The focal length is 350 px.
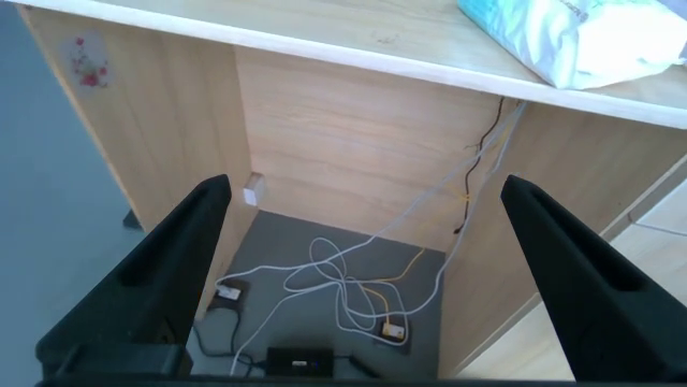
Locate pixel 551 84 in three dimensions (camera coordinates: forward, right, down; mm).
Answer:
(330, 200, -113)

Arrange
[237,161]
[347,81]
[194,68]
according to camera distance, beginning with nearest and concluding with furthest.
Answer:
[194,68]
[347,81]
[237,161]

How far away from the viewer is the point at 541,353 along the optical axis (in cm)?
71.2

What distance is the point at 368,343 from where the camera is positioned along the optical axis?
1.049 metres

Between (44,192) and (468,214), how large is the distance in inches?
59.32

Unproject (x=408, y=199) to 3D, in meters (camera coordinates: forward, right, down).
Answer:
(1.088, 0.209, -0.009)

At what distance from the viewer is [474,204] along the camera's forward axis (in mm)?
994

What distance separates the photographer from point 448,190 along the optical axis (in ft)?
3.365

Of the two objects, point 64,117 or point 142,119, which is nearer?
point 142,119

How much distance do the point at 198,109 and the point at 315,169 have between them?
1.291 ft

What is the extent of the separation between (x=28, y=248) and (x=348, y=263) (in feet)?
3.505

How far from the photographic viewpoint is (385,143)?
95.7 centimetres

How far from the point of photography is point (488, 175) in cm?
92.6

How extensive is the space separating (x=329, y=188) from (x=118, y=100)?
64.9 cm

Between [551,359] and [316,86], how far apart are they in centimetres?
80.6

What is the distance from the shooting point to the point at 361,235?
125.1 centimetres

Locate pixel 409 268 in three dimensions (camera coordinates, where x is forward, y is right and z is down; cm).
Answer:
(118.6, 23.1, 22.2)

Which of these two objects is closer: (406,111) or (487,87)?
(487,87)

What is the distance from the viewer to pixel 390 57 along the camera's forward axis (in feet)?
1.140

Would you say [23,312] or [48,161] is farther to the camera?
[48,161]

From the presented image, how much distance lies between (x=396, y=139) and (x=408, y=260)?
461mm

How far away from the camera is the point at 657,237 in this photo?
1.470 feet

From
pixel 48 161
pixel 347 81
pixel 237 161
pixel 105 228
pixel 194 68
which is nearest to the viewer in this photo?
pixel 194 68
